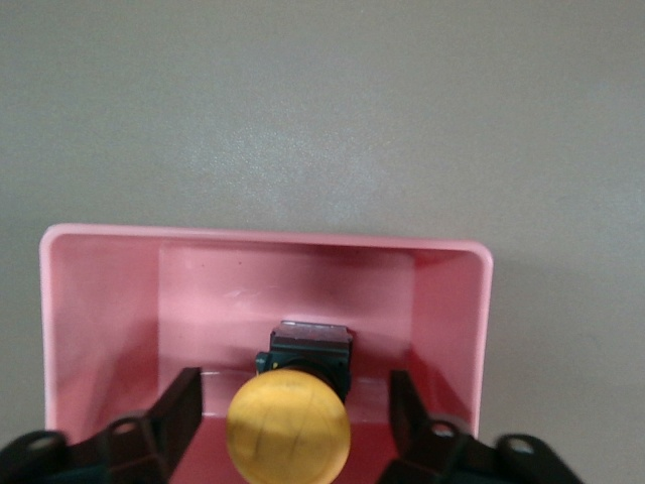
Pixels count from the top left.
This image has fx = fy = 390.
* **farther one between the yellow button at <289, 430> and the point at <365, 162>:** the point at <365, 162>
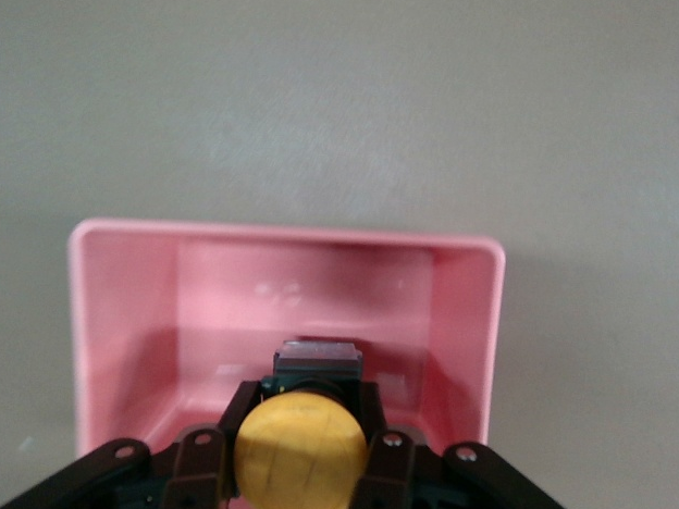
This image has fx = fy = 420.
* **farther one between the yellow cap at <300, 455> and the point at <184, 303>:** the point at <184, 303>
